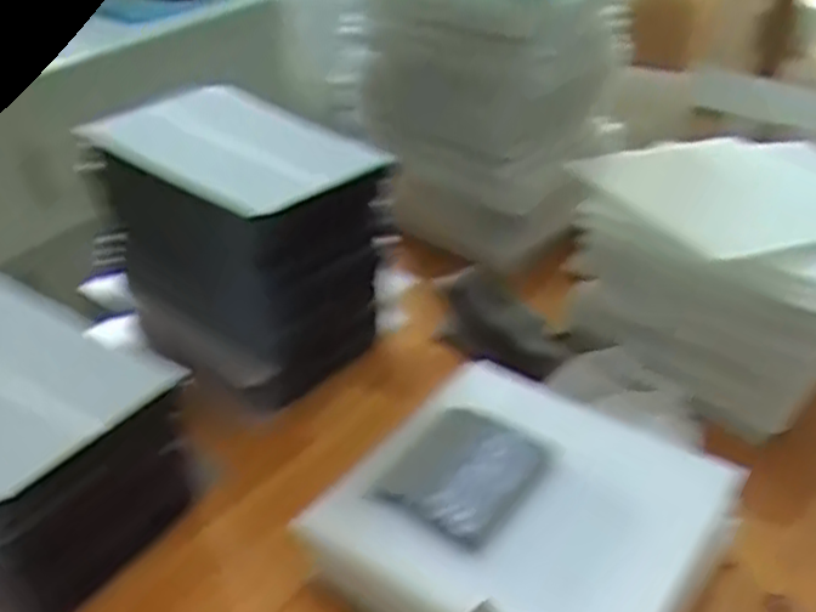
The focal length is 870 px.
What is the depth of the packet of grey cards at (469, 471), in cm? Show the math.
Edge pixels: (503, 423), (425, 524)
Actual size ≈ 6.5 cm
Size in pixels = √((503 - 425)² + (524 - 423)²) = 128 px
Depth = focal length × actual size / size in pixels = 870 × 6.5 / 128 = 44.2 cm
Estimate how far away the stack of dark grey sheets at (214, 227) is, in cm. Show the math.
Edge pixels: (237, 87), (239, 397)
Actual size ≈ 20.3 cm
Size in pixels = √((239 - 237)² + (397 - 87)²) = 310 px
Depth = focal length × actual size / size in pixels = 870 × 20.3 / 310 = 57.0 cm
